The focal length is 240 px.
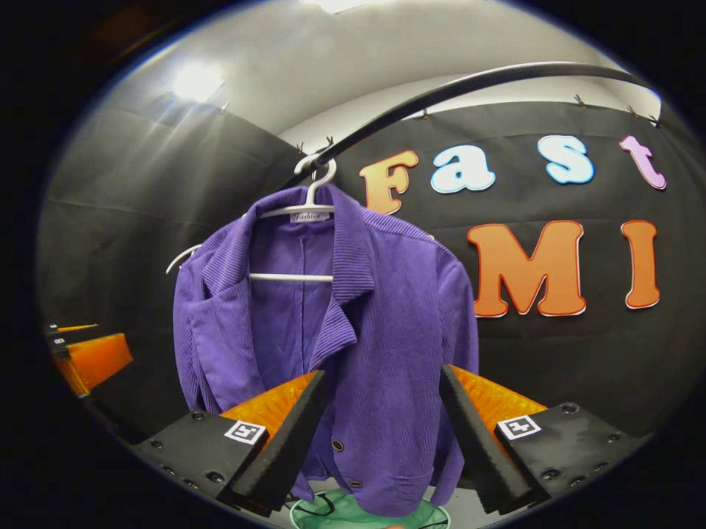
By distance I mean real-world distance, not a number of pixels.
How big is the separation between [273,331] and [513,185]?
31.12 inches

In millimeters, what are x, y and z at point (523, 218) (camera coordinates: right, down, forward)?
(511, -165, 574)

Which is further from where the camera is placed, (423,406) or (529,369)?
(529,369)

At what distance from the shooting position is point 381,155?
0.975m

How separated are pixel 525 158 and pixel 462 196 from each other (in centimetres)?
28.7

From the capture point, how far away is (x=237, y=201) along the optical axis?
86.0cm

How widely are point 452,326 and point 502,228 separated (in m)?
0.560

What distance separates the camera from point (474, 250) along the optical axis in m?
0.678

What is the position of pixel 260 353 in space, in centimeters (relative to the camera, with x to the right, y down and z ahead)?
(-12.3, 12.8, 27.3)

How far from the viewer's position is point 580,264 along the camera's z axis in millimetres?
441

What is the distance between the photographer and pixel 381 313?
9.42 inches

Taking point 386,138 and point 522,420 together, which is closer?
point 522,420

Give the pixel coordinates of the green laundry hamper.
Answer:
[366,520]

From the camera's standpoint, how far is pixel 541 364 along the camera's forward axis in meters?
0.486

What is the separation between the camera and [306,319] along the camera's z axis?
291 mm

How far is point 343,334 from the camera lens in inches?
8.37

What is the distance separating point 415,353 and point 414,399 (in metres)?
0.060

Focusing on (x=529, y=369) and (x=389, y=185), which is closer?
(x=529, y=369)
